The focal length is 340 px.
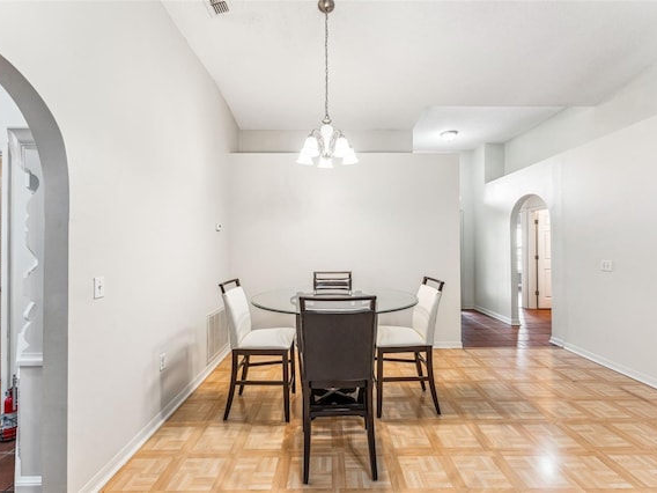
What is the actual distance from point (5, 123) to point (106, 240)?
1.81 meters

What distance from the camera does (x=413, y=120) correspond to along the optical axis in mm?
4558

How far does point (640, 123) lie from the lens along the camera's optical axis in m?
3.08

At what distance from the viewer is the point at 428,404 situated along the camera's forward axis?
267 cm

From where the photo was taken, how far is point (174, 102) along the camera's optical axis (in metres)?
2.61

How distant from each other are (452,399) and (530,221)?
5132 mm

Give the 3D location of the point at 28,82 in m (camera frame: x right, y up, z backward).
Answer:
(-1.17, 0.64, -1.35)

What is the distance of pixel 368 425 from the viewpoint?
6.16 ft

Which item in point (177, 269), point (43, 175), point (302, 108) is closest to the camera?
point (43, 175)

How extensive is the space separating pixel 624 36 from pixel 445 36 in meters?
1.48

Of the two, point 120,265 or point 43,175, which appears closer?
point 43,175

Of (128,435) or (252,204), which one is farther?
(252,204)

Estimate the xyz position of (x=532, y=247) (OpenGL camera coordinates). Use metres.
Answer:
(3.97, -0.01, -6.54)

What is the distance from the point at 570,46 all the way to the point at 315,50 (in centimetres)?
220

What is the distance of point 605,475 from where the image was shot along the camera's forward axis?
1808mm

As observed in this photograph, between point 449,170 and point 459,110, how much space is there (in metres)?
1.07

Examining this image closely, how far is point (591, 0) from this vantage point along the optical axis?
237 centimetres

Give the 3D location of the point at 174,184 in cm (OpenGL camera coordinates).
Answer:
(-118, 47, -264)

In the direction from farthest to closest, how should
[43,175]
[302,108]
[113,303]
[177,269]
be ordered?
1. [302,108]
2. [177,269]
3. [113,303]
4. [43,175]

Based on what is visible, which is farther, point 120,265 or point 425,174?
point 425,174

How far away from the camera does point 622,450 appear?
79.4 inches

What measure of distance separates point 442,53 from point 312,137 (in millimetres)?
1502

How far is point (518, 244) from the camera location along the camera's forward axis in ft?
21.6
